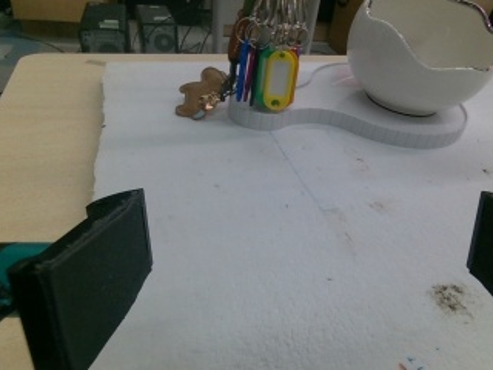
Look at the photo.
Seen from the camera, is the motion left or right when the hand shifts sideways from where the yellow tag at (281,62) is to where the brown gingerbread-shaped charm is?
left
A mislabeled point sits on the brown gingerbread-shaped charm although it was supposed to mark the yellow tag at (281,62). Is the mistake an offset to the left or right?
left
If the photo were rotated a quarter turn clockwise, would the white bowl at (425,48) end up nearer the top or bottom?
bottom
